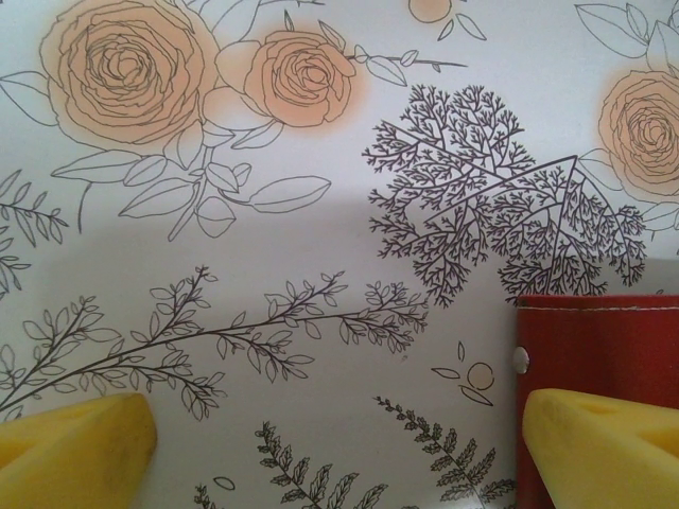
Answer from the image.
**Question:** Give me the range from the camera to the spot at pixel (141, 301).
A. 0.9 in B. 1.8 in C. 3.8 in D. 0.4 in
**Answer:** C

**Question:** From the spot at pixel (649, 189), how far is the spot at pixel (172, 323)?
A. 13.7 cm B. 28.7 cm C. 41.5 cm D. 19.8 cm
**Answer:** A

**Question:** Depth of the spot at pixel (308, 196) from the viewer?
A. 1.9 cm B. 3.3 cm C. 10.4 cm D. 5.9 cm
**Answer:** C

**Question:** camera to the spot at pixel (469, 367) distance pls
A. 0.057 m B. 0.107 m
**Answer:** B

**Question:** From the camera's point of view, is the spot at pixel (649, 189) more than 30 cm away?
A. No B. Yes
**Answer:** A

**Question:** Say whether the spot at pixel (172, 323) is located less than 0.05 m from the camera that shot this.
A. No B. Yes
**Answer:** A

